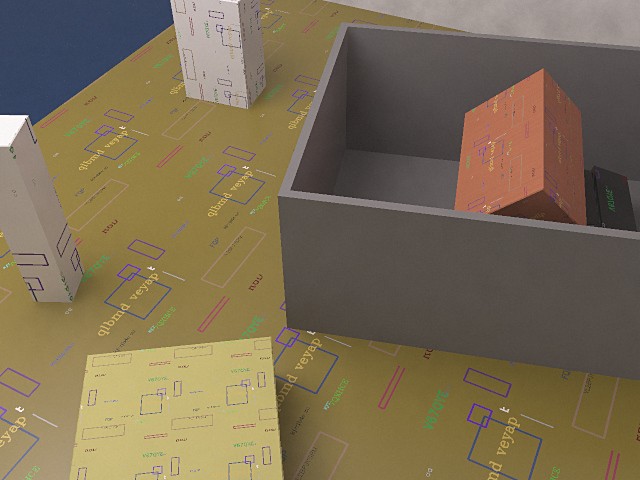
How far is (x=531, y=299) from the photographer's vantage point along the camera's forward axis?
0.582 m

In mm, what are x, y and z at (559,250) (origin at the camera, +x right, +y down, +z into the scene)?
(187, 8, 539)

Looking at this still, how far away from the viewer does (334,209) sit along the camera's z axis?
0.555 metres

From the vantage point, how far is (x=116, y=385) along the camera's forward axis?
560 mm

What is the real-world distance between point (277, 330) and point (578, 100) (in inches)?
16.51

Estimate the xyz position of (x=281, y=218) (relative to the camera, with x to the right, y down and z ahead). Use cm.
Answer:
(-3.2, -1.8, 57.3)

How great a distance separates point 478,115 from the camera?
0.695m

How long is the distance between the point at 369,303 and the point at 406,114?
0.292m

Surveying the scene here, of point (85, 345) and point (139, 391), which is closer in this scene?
point (139, 391)

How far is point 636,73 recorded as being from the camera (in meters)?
0.733

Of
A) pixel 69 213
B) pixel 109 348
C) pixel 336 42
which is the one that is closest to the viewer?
pixel 109 348

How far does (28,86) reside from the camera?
2.149 metres

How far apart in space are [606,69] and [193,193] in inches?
18.93

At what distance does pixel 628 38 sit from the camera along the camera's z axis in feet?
3.251

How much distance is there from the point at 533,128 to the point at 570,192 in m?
0.067

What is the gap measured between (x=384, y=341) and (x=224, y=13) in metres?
0.463

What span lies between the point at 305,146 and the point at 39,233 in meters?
0.258

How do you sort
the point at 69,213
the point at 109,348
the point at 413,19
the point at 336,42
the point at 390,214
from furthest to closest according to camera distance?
the point at 413,19, the point at 69,213, the point at 336,42, the point at 109,348, the point at 390,214

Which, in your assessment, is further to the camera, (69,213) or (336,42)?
(69,213)

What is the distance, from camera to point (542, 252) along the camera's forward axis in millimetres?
544

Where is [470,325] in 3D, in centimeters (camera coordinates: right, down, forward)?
(13.5, 7.7, 62.0)

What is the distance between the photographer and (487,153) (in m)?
0.644
